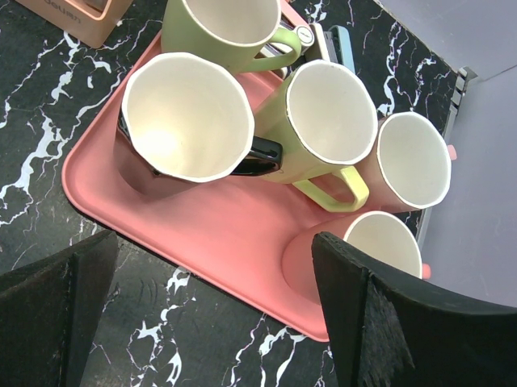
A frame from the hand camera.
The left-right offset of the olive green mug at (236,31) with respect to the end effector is 1.6 cm to the right.
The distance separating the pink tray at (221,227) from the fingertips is 17.9 cm.
